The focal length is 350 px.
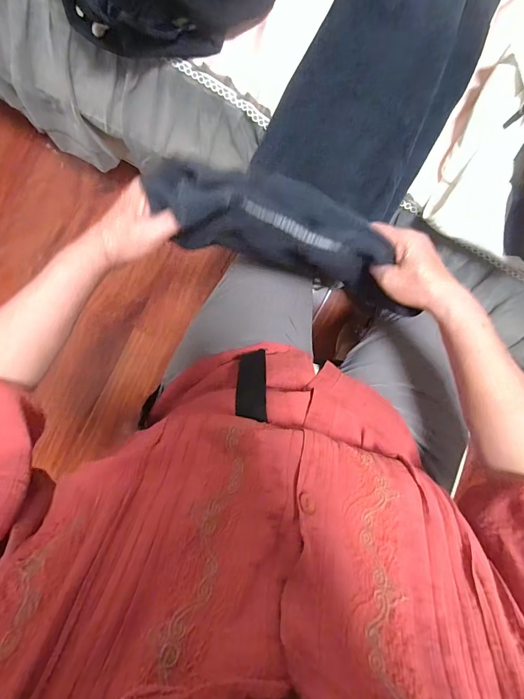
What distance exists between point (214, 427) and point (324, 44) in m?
0.544

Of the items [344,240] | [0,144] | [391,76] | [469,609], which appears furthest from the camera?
[0,144]

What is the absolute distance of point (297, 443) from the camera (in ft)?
0.933

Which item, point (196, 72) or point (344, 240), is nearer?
point (344, 240)

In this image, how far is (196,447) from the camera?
0.843 ft

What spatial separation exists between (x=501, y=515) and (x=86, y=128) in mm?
851

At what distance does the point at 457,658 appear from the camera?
0.197 m

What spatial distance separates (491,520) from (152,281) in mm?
906

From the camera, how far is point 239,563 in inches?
8.44

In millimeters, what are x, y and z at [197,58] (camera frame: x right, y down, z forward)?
(-95, -433, 483)

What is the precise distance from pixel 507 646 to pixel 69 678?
0.211 meters

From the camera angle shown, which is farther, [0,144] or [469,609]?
[0,144]

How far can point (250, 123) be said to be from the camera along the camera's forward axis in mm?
520

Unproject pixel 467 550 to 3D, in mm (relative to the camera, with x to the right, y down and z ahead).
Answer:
(136, 130, 245)

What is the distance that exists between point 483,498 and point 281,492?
0.204 meters

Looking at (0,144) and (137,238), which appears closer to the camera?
(137,238)

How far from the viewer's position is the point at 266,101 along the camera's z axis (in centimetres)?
49.9

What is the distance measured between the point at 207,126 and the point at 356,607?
24.98 inches

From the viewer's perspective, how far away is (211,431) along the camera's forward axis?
10.75 inches

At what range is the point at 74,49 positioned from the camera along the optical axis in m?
0.523

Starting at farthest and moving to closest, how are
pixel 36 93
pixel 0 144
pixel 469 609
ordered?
pixel 0 144, pixel 36 93, pixel 469 609

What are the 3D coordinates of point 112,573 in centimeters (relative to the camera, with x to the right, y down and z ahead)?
(-7.6, 11.3, 19.5)

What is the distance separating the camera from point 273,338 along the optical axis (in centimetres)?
49.0
